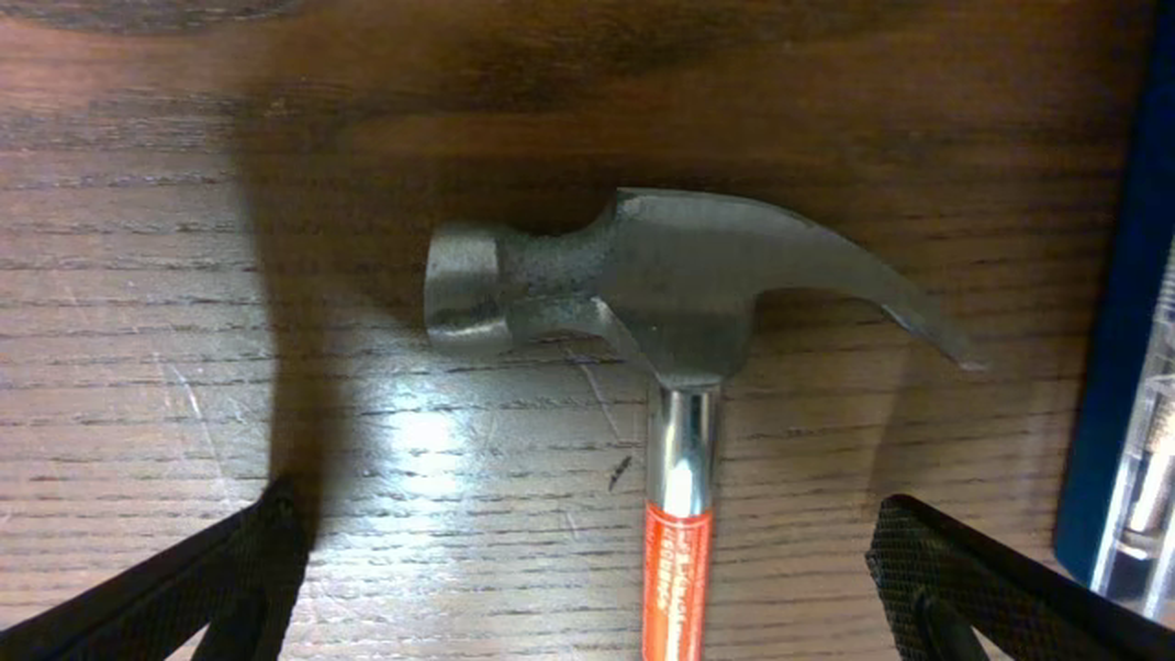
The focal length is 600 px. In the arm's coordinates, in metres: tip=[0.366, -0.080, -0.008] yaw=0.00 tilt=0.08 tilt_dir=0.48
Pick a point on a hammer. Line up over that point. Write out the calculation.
Hammer: at (650, 281)
Where the gripper would land: (579, 526)
Gap right in the picture ≈ 0.007 m
Gap up in the picture ≈ 0.048 m
Picture right, in the arm's axes = (cos(yaw), sin(yaw)) = (cos(0.00), sin(0.00)) = (1.000, 0.000)
Picture up, in the arm's axes = (-sin(yaw), cos(yaw)) = (0.000, 1.000)
Move = gap right * picture right + gap up * picture up = 0.007 * (1.000, 0.000) + 0.048 * (0.000, 1.000) = (0.007, 0.048) m
New position = tip + move = (0.366, -0.080) + (0.007, 0.048) = (0.373, -0.032) m
Length of the move = sqrt(0.007^2 + 0.048^2) = 0.049 m
Lined up before moving (within 0.02 m)? 0.049 >= 0.02, so no
